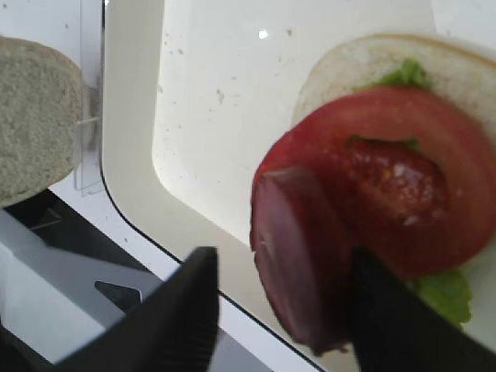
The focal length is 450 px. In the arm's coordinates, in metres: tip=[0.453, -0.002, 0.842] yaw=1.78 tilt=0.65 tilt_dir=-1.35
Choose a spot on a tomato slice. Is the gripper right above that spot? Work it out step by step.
Tomato slice: pixel (421, 190)
Spot straight below the gripper: (283, 282)
Offset right in the picture ≈ 0.022 m
Offset up in the picture ≈ 0.020 m
Picture right, in the arm's axes = (cos(yaw), sin(yaw)) = (cos(1.78), sin(1.78)) = (-0.208, 0.978)
Picture up, in the arm's axes = (-sin(yaw), cos(yaw)) = (-0.978, -0.208)
Move = offset right * picture right + offset up * picture up = 0.022 * (-0.208, 0.978) + 0.020 * (-0.978, -0.208) = (-0.024, 0.017) m
Goal = tip + move = (0.453, -0.002) + (-0.024, 0.017) = (0.429, 0.015) m
Length of the move = sqrt((-0.024)^2 + 0.017^2) = 0.029 m
Lined up (within 0.02 m)? 0.029 >= 0.02, so no
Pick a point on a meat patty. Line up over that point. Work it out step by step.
Meat patty: pixel (300, 255)
Spot straight below the gripper: (283, 282)
Offset right in the picture ≈ 0.007 m
Offset up in the picture ≈ 0.013 m
Picture right, in the arm's axes = (cos(yaw), sin(yaw)) = (cos(1.78), sin(1.78)) = (-0.208, 0.978)
Picture up, in the arm's axes = (-sin(yaw), cos(yaw)) = (-0.978, -0.208)
Move = offset right * picture right + offset up * picture up = 0.007 * (-0.208, 0.978) + 0.013 * (-0.978, -0.208) = (-0.014, 0.004) m
Goal = tip + move = (0.453, -0.002) + (-0.014, 0.004) = (0.439, 0.002) m
Length of the move = sqrt((-0.014)^2 + 0.004^2) = 0.015 m
Lined up before the move (within 0.02 m)? 0.015 < 0.02, so yes
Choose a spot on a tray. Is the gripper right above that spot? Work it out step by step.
Tray: pixel (135, 91)
Spot straight below the gripper: (283, 282)
Offset right in the picture ≈ -0.120 m
Offset up in the picture ≈ 0.026 m
Picture right, in the arm's axes = (cos(yaw), sin(yaw)) = (cos(1.78), sin(1.78)) = (-0.208, 0.978)
Picture up, in the arm's axes = (-sin(yaw), cos(yaw)) = (-0.978, -0.208)
Move = offset right * picture right + offset up * picture up = -0.120 * (-0.208, 0.978) + 0.026 * (-0.978, -0.208) = (0.000, -0.123) m
Goal = tip + move = (0.453, -0.002) + (0.000, -0.123) = (0.453, -0.125) m
Length of the move = sqrt(0.000^2 + (-0.123)^2) = 0.123 m
Lined up (within 0.02 m)? 0.123 >= 0.02, so no
